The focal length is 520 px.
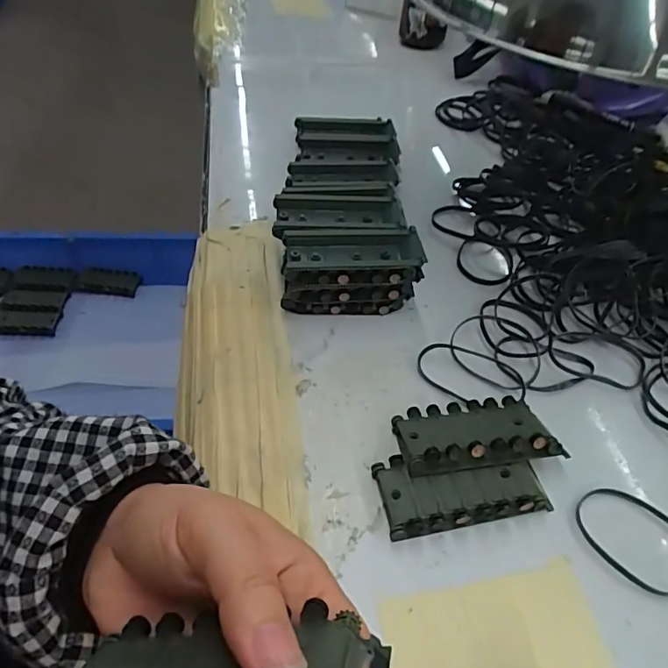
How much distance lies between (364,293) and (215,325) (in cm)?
11.1

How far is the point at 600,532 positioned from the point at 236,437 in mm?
214

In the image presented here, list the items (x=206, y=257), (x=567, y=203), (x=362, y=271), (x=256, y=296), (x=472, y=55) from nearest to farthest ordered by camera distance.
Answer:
(x=362, y=271) → (x=256, y=296) → (x=206, y=257) → (x=567, y=203) → (x=472, y=55)

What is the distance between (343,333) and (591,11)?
0.868 ft

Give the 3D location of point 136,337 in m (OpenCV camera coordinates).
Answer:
(-0.294, 0.005, 0.768)

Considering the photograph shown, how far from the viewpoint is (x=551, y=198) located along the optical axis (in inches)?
20.69

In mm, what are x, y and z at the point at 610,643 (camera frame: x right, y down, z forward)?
(135, 151, 251)

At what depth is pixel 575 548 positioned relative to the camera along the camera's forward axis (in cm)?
28.4

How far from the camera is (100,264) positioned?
32.02 inches

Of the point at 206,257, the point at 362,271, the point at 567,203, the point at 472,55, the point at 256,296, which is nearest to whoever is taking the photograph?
the point at 362,271

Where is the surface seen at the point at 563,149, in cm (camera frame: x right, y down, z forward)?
(26.0, -21.0, 58.6)

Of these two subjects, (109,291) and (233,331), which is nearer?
(233,331)

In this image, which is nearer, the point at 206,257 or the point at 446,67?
the point at 206,257

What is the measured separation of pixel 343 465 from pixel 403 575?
6.8cm

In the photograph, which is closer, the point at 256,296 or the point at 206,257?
the point at 256,296

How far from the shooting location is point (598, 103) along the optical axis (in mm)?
634

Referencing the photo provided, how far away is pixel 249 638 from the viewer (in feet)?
0.457

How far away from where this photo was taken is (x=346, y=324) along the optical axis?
15.50 inches

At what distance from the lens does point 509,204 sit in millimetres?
498

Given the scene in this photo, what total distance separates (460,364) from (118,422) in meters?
0.226

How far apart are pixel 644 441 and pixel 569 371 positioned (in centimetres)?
6.4

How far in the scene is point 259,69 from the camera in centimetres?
76.2

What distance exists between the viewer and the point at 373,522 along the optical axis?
28.6 centimetres
